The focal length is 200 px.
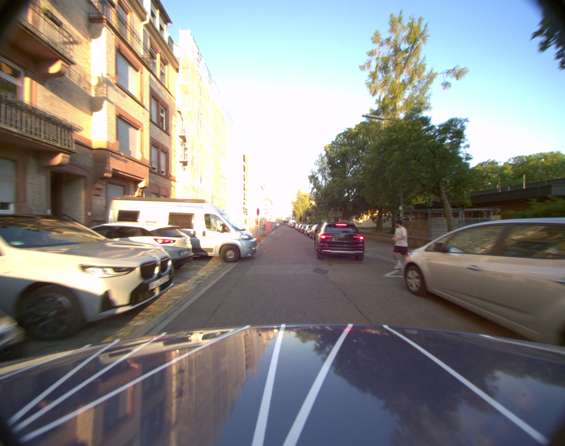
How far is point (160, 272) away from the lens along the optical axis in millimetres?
3669

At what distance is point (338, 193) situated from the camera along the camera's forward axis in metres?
21.4

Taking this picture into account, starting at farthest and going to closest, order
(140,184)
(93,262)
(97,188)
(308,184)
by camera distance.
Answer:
(308,184), (140,184), (97,188), (93,262)

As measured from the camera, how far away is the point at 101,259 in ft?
10.7

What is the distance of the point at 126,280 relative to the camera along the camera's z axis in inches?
116

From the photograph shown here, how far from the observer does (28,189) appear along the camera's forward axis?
22.7ft

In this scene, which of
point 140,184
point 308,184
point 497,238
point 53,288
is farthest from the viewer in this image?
point 308,184

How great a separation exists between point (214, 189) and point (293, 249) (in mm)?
16558

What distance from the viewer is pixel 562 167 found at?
3990 centimetres

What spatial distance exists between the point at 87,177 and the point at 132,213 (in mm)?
3698

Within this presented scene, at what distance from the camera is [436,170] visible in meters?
11.5

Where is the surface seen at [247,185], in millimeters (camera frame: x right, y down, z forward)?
(-8488, -9200, 46070)

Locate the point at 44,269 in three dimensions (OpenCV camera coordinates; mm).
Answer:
(-3138, 588, 2606)

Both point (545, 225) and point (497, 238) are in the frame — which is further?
point (545, 225)

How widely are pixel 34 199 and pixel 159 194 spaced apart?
721 cm

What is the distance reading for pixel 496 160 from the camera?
74406 mm

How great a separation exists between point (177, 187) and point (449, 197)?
19.6m

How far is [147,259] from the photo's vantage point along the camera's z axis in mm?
3720

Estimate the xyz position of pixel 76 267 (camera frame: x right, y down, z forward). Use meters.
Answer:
(-2.92, 0.60, 2.80)

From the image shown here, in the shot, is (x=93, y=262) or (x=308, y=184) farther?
(x=308, y=184)

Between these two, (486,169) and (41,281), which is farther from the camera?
(486,169)

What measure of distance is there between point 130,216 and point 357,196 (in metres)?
17.6

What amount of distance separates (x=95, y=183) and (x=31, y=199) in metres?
2.41
